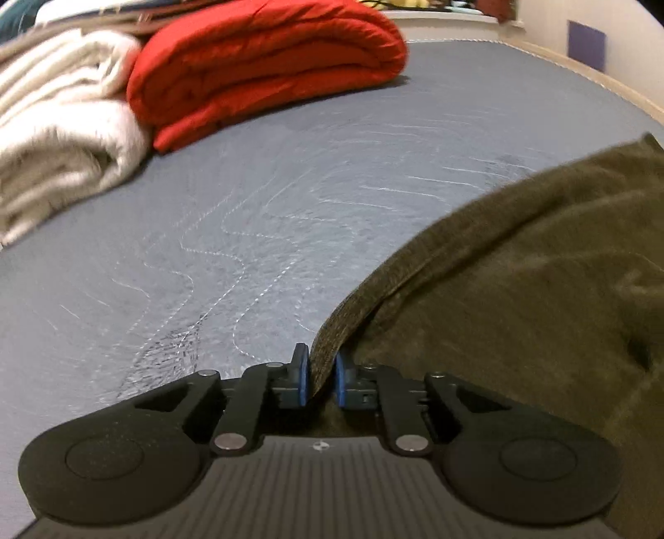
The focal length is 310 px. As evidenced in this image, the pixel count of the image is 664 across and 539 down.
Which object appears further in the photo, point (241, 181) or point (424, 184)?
point (241, 181)

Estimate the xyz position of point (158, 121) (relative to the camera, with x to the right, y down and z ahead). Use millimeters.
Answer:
(-334, -319, 499)

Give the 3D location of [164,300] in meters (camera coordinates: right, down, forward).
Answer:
(-0.161, 0.020, 0.284)

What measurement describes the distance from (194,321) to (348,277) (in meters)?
0.14

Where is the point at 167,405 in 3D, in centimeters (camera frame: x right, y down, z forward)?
(-4.5, 3.6, 7.6)

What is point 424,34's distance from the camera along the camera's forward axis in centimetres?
93.1

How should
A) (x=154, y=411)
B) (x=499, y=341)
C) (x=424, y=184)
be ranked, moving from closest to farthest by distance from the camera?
(x=154, y=411), (x=499, y=341), (x=424, y=184)

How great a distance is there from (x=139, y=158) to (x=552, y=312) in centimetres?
68.8

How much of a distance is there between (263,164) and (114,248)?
0.817ft

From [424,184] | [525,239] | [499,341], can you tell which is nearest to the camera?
[499,341]

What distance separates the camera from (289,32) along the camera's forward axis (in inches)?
16.63

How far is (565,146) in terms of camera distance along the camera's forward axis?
1.160 feet

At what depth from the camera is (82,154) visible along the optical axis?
442 mm

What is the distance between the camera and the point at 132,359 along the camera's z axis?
0.24 meters

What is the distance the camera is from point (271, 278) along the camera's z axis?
0.910 ft

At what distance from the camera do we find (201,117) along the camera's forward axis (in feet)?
1.70

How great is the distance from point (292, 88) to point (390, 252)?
46.0 cm

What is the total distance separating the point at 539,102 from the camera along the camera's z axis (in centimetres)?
47.3

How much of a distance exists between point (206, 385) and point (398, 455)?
2.27 inches

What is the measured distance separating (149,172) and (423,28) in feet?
3.89

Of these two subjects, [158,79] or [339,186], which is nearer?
[339,186]

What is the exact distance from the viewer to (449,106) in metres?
0.47

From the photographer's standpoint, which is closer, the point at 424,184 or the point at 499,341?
the point at 499,341
